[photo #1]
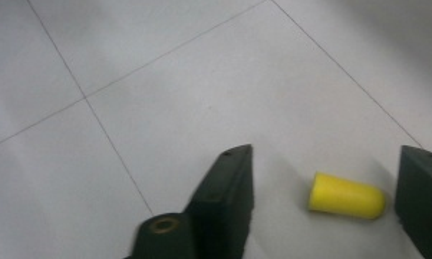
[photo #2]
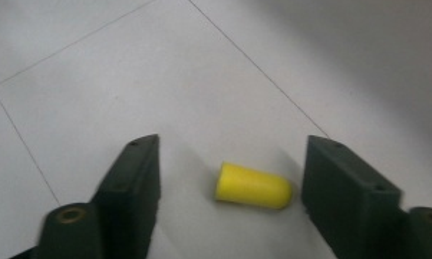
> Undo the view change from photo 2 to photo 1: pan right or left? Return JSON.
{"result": "right"}
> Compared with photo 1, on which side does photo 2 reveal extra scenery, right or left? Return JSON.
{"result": "right"}
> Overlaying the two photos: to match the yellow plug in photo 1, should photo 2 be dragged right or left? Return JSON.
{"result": "right"}
